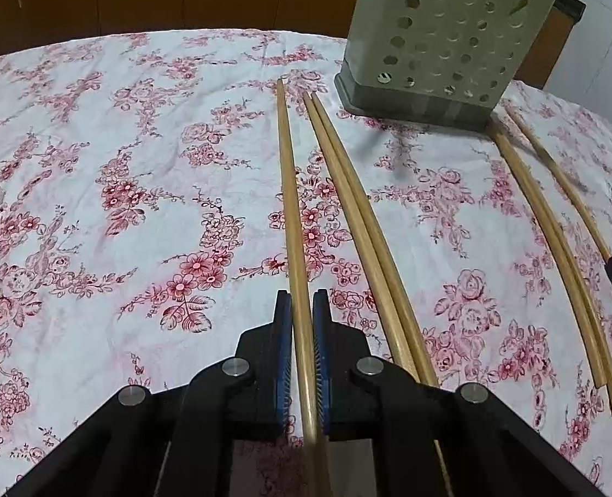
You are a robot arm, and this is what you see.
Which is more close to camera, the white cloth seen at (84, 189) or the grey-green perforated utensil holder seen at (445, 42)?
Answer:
The white cloth.
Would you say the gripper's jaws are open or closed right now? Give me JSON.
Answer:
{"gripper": "open"}
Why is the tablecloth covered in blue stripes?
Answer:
It isn't; it has a pinkish-red floral pattern.
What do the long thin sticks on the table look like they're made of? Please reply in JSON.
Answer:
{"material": "wood or bamboo"}
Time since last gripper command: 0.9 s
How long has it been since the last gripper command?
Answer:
It has been 0.9 seconds since the last gripper command.
